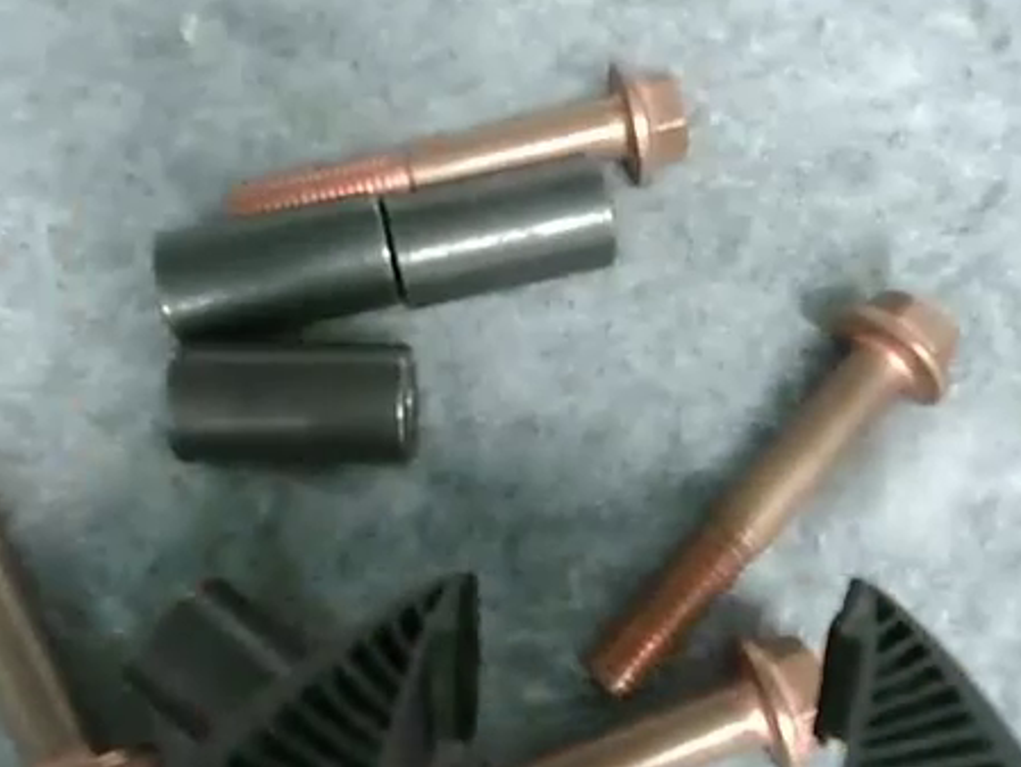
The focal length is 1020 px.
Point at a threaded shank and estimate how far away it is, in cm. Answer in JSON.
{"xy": [383, 174], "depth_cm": 16.1}
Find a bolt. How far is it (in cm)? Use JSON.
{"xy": [903, 337], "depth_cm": 14.9}
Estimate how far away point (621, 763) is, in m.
0.135
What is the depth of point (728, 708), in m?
0.136
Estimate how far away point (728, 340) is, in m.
0.163
